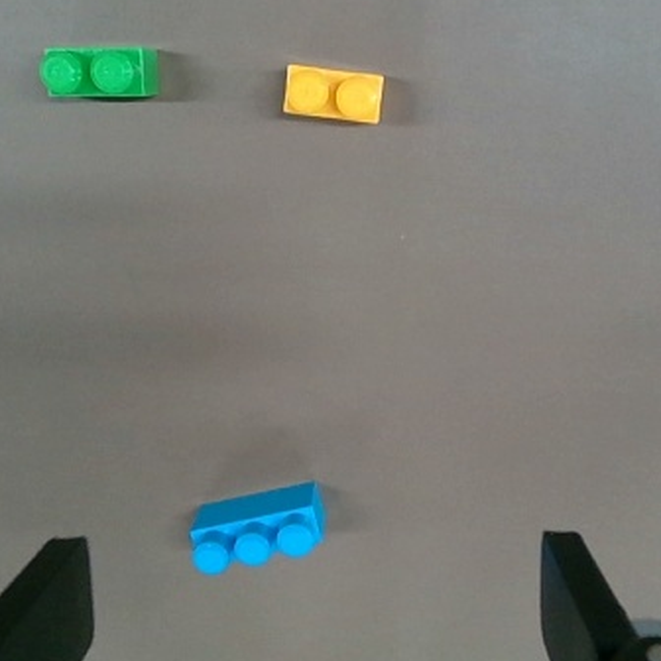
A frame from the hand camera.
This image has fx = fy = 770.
Question: What's the fingertip-to-target distance if the target is the green brick at <101, 73>?
Answer: 39.3 cm

Question: Which way must you shift to be aligned with the blue three-stud brick at <258, 528>: left or right?
Answer: left

Question: Please tell me the depth of the blue three-stud brick at <258, 528> as seen from the camera.
Answer: 56.4 cm

